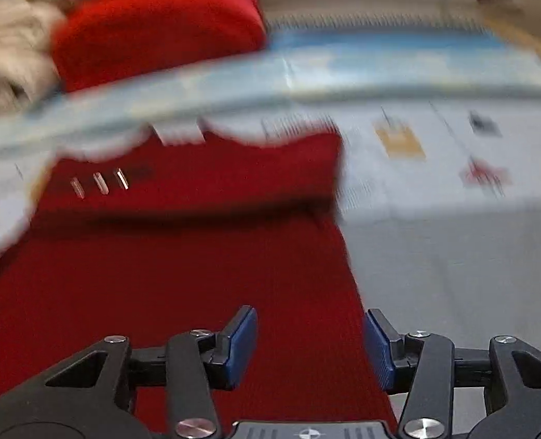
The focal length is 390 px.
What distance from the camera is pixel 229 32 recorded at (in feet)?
2.829

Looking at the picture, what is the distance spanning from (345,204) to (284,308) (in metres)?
0.167

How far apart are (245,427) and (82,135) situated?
822 millimetres

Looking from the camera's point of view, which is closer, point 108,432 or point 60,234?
point 108,432

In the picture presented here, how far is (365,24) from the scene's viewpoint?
1.215 m

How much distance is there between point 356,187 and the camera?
0.481 m

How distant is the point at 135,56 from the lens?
89.8 cm

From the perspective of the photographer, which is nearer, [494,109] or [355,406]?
[355,406]

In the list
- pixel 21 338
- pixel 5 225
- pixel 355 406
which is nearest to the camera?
pixel 355 406

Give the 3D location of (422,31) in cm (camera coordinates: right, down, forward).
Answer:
(49.2, -63.6, 112.1)

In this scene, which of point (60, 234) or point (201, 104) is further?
point (201, 104)

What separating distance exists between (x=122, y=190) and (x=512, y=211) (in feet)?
1.642

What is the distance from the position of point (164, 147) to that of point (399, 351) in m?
0.567

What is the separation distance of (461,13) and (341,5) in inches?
18.09

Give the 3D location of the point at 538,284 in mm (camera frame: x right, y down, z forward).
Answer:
(267, 65, 321)

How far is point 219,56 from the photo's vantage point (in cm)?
90.9

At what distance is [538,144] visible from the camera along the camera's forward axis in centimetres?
52.3

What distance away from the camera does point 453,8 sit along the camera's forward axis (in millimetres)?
1179

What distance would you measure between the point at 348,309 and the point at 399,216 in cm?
14.9

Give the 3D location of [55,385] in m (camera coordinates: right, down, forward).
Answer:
(-0.049, 0.036, 0.071)

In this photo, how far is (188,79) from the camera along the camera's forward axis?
2.881 feet

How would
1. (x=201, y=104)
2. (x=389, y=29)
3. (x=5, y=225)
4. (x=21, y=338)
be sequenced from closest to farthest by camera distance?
(x=21, y=338)
(x=5, y=225)
(x=201, y=104)
(x=389, y=29)

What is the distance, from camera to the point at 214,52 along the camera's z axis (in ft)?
2.949
